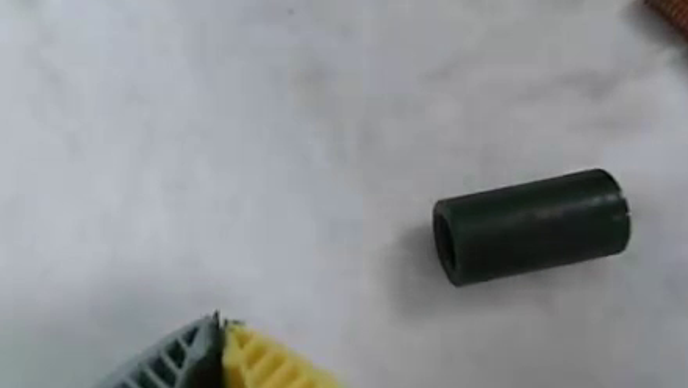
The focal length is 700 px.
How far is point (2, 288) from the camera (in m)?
0.15
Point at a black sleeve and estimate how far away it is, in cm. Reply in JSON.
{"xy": [532, 226], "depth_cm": 13.7}
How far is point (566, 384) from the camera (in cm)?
14.3
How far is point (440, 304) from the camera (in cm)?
14.8
